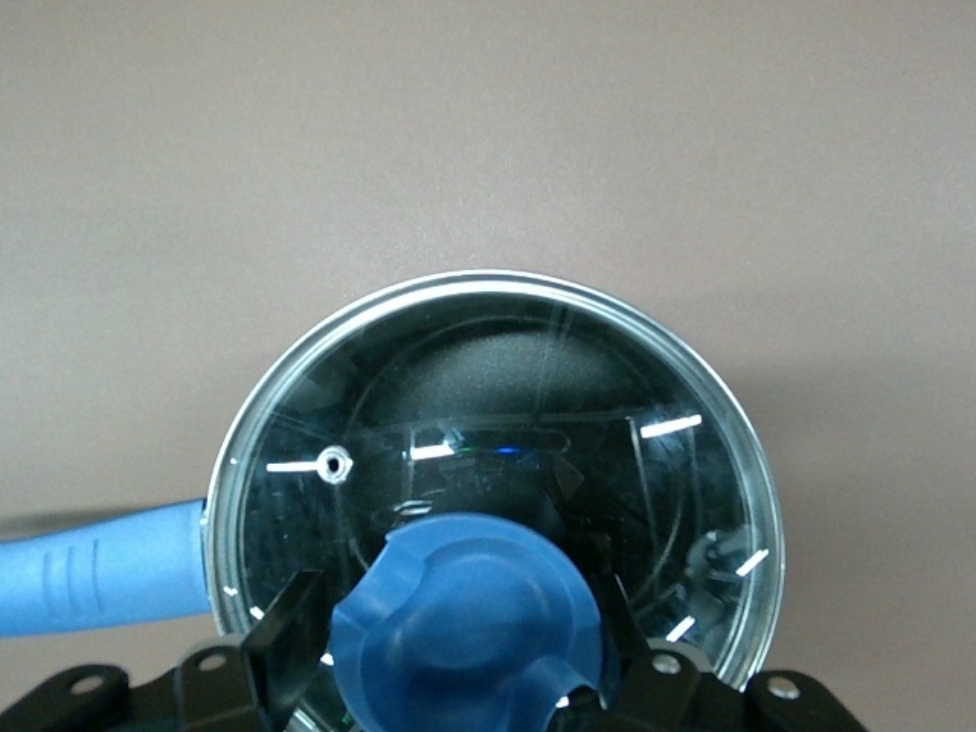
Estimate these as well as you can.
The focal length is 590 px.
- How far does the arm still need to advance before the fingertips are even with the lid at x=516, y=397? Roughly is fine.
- 4 centimetres
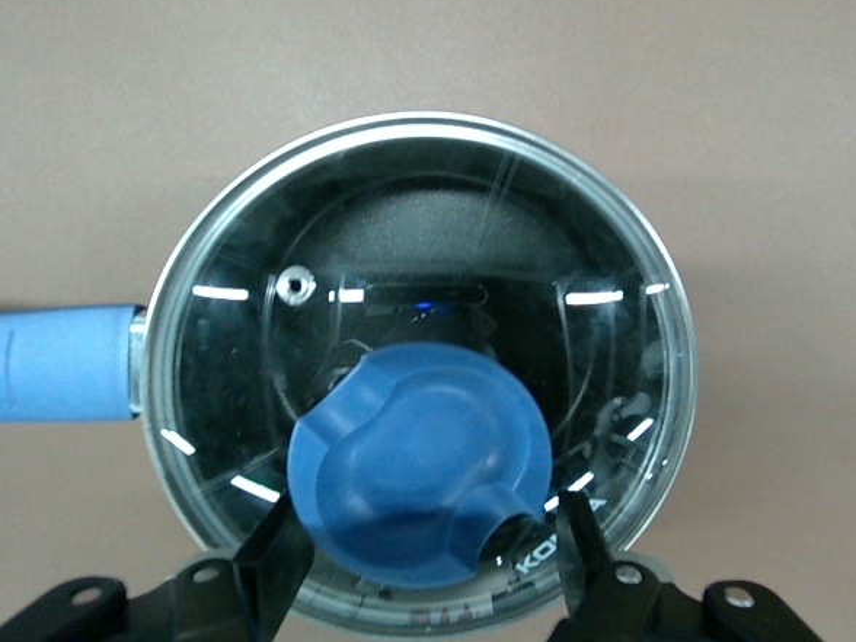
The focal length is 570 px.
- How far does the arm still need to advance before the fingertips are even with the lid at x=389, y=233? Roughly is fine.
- 2 centimetres
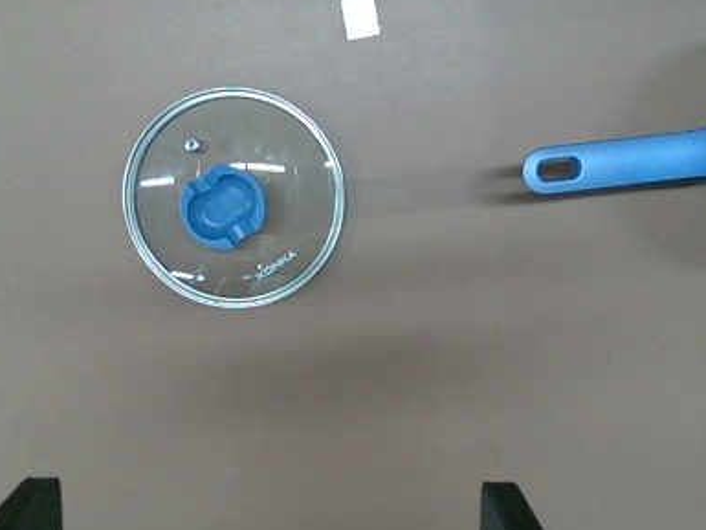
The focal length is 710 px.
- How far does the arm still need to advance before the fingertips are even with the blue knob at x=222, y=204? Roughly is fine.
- 35 centimetres
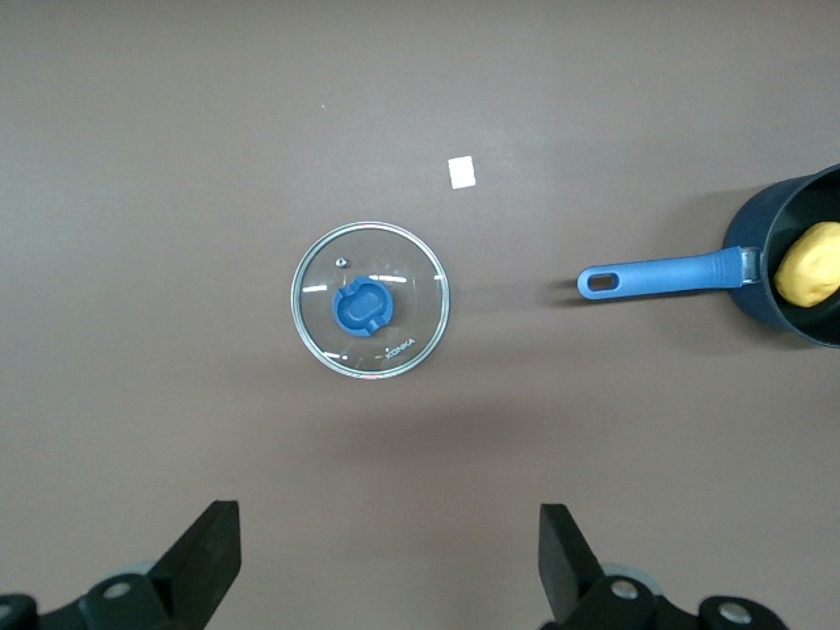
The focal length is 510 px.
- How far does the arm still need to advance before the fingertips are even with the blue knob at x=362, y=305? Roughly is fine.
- 36 centimetres
